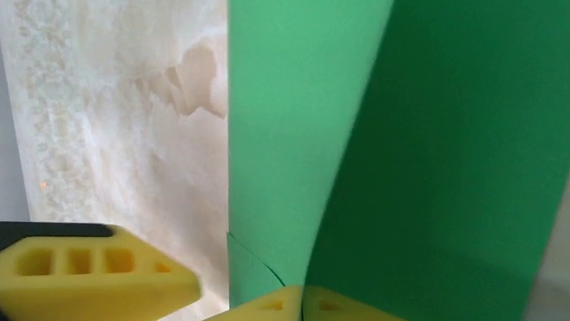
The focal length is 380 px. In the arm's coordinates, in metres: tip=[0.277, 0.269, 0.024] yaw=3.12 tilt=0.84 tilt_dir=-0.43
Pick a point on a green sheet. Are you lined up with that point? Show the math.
Green sheet: at (444, 110)
Where the gripper would land if it went straight down: (340, 285)
Gap right in the picture ~ 0.029 m
Gap up in the picture ~ 0.048 m
Picture right, in the arm's axes = (cos(yaw), sin(yaw)) = (cos(3.12), sin(3.12)) = (-1.000, 0.022)
Picture up, in the arm's axes = (-sin(yaw), cos(yaw)) = (-0.022, -1.000)
Move = gap right * picture right + gap up * picture up = 0.029 * (-1.000, 0.022) + 0.048 * (-0.022, -1.000) = (-0.030, -0.047) m
Goal = tip + move = (0.277, 0.269) + (-0.030, -0.047) = (0.247, 0.222) m
Distance to move = sqrt((-0.030)**2 + (-0.047)**2) = 0.056 m
Lined up (within 0.02 m)? 0.056 >= 0.02, so no
